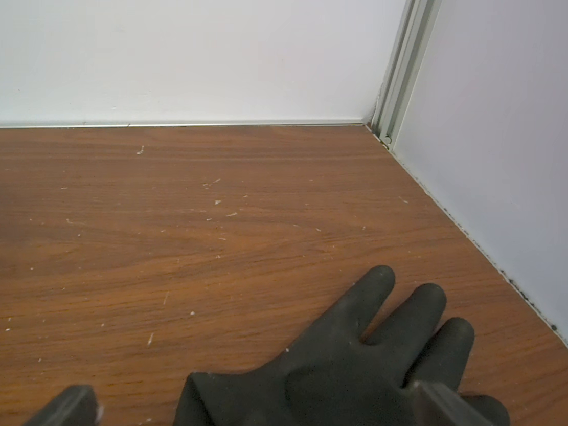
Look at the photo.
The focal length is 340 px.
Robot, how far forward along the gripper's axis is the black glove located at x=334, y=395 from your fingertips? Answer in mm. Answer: 56 mm or so.
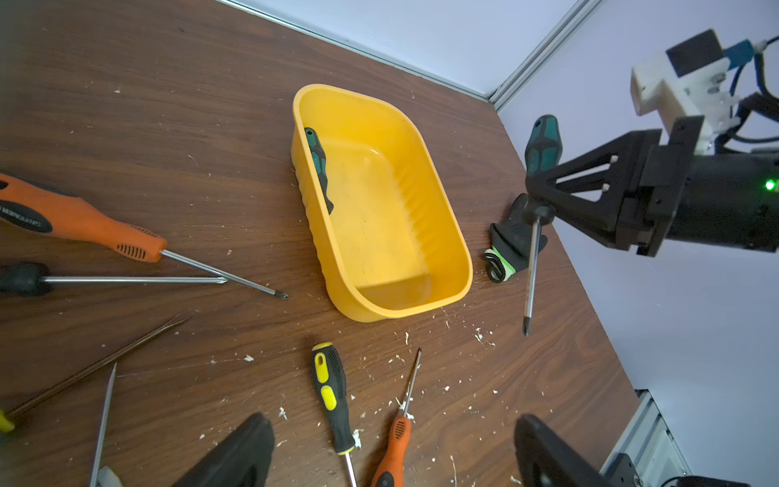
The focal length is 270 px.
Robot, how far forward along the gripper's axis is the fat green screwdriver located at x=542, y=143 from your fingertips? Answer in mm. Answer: 218 mm or so.
